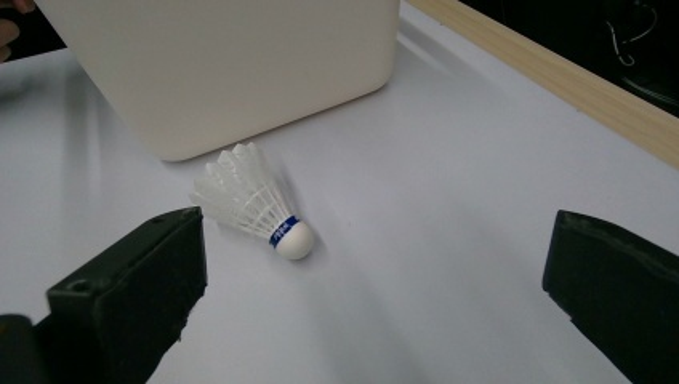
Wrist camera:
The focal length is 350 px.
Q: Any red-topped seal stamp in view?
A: No
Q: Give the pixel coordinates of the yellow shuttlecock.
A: Not found
Q: The spot at x=281, y=175 is further than the spot at x=218, y=215 by how much? Answer in cm. Leave out the unit.
A: 5.3
Q: Point to the white shuttlecock, then give the depth in cm.
A: x=255, y=202, 22.5 centimeters
